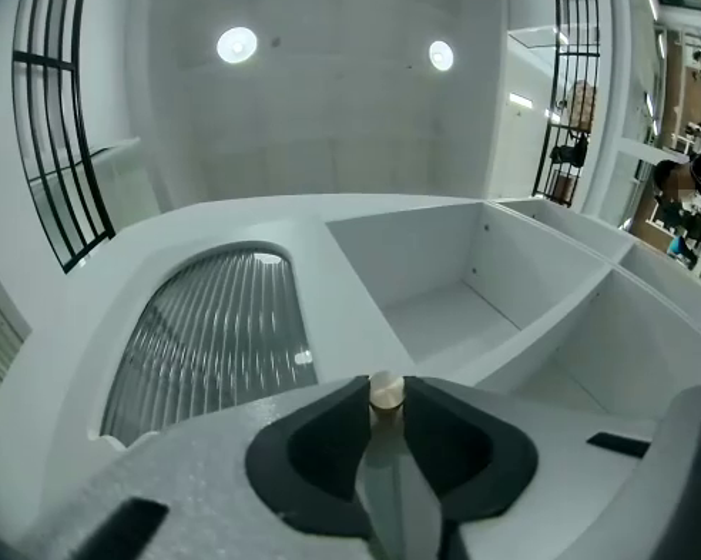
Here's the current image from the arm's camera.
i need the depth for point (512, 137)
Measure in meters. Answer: Roughly 3.248 meters from the viewpoint.
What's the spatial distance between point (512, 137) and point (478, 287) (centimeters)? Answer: Best guess: 509.1 centimeters.
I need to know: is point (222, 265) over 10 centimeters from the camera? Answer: yes
